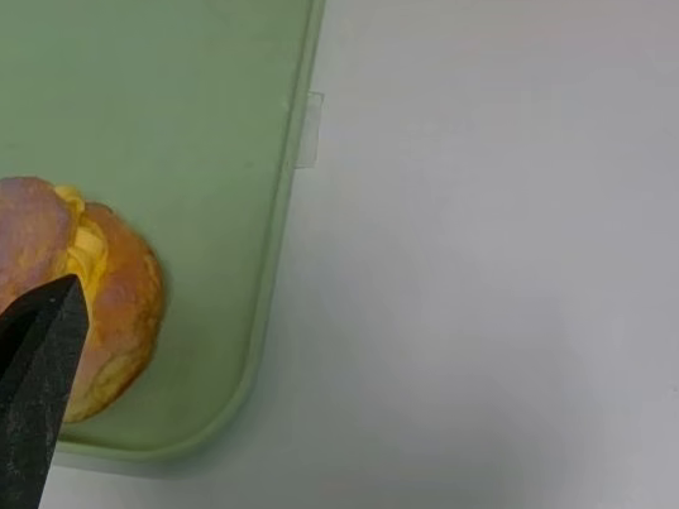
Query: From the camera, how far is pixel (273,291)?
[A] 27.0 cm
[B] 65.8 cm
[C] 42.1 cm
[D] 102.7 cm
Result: [A] 27.0 cm
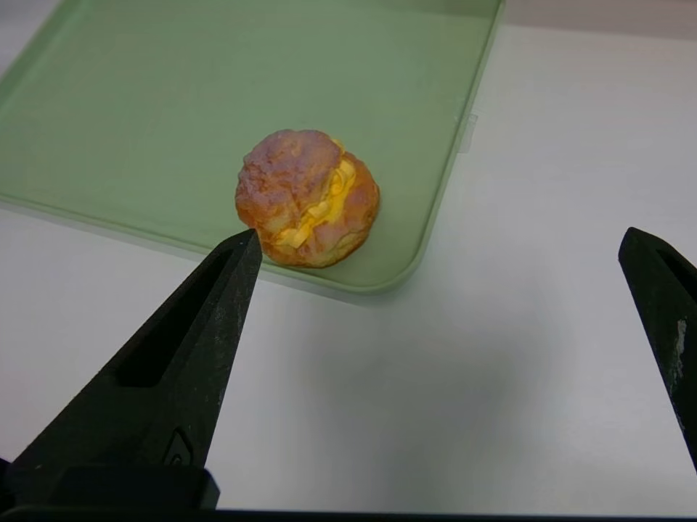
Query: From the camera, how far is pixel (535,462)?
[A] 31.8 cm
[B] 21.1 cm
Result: [B] 21.1 cm
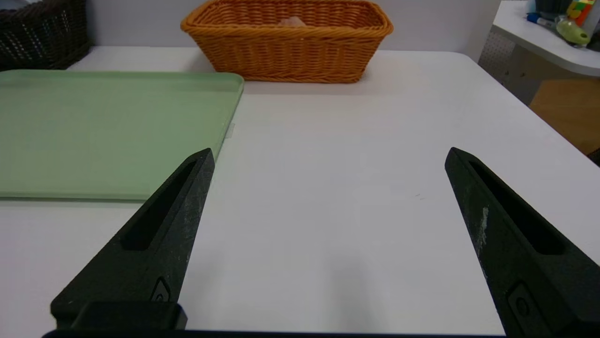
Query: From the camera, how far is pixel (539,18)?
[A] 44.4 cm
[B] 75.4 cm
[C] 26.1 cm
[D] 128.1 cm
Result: [B] 75.4 cm
